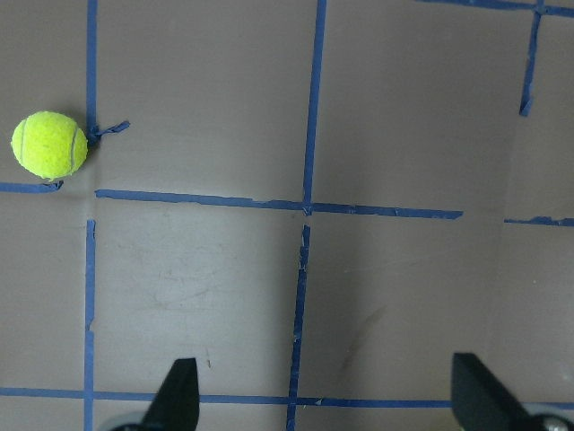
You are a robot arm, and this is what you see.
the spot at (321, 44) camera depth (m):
0.456
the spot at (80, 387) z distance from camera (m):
0.492
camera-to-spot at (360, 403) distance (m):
0.518
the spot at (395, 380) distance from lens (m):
0.516
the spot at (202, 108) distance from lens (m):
0.457
